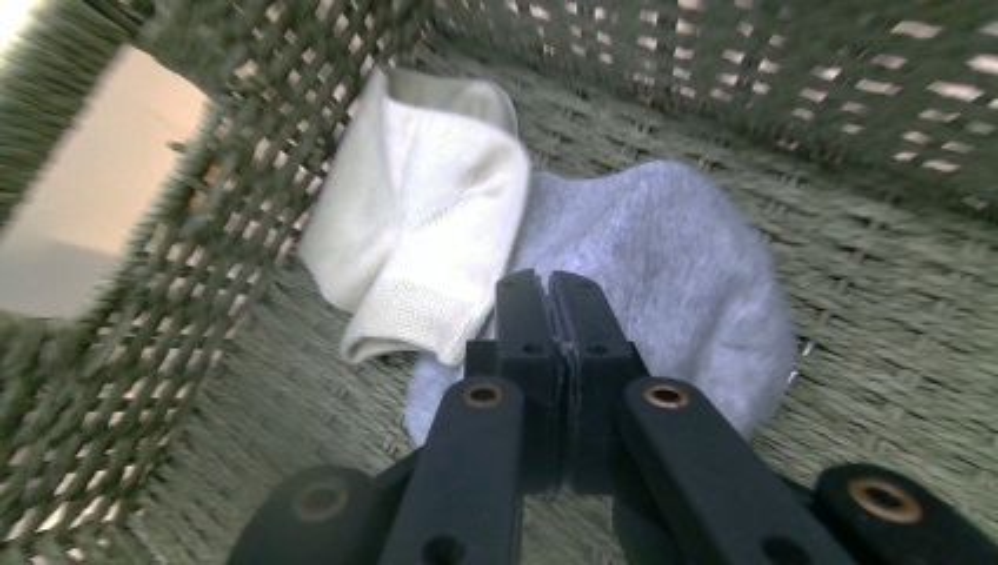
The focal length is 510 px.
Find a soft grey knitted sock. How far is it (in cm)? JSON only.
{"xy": [681, 314], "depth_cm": 13.9}
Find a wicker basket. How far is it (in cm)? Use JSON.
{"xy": [182, 394], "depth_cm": 20.3}
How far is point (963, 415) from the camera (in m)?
0.138
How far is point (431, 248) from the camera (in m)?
0.176
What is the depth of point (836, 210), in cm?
15.9
